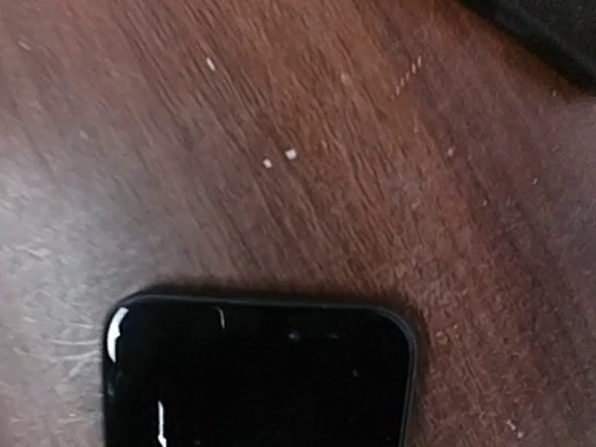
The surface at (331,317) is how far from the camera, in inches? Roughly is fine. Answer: about 5 in
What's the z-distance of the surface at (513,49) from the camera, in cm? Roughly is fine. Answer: about 12 cm
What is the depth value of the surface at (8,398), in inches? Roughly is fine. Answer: about 4 in
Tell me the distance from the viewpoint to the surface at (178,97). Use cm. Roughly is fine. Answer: about 12 cm
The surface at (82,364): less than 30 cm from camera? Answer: yes
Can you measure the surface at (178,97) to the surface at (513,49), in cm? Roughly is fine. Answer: about 8 cm
